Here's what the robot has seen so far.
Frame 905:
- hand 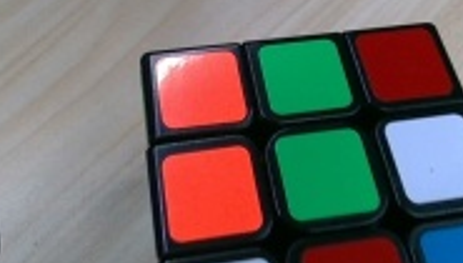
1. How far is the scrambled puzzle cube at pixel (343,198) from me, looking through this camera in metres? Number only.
0.087
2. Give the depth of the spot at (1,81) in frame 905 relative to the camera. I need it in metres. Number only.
0.159
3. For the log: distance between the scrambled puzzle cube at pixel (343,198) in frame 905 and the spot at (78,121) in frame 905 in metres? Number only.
0.092
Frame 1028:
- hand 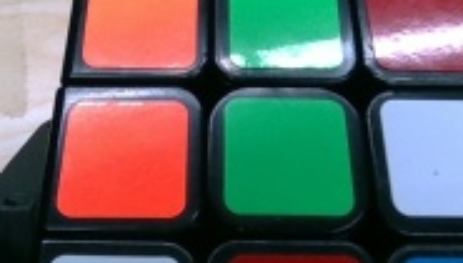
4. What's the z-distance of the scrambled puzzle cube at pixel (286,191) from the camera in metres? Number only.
0.066
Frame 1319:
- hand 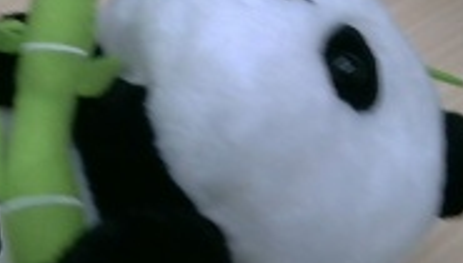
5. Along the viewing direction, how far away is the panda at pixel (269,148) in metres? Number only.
0.143
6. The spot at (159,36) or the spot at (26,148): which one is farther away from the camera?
spot at (159,36)
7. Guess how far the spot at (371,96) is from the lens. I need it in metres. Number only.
0.161
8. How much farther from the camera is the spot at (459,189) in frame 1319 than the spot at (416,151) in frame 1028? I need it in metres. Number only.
0.114
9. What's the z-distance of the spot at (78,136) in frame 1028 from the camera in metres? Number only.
0.068
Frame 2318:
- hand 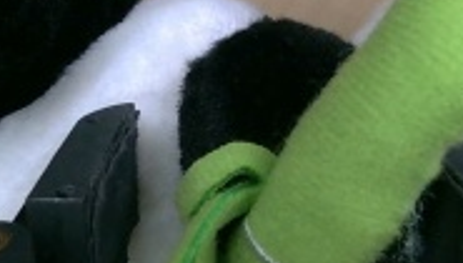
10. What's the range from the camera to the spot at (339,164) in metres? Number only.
0.072
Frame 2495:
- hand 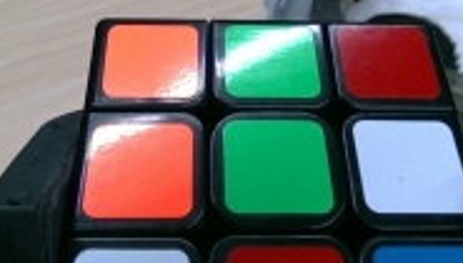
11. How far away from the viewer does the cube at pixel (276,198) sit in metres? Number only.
0.082
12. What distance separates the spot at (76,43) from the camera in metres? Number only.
0.371
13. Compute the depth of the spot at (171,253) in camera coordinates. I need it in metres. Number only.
0.076
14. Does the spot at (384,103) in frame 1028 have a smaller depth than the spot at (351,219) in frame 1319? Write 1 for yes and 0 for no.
1
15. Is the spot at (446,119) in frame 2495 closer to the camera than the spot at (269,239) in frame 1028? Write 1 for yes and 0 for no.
0
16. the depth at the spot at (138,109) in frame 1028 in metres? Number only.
0.070
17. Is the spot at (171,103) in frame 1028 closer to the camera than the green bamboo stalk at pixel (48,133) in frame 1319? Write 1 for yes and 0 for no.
1
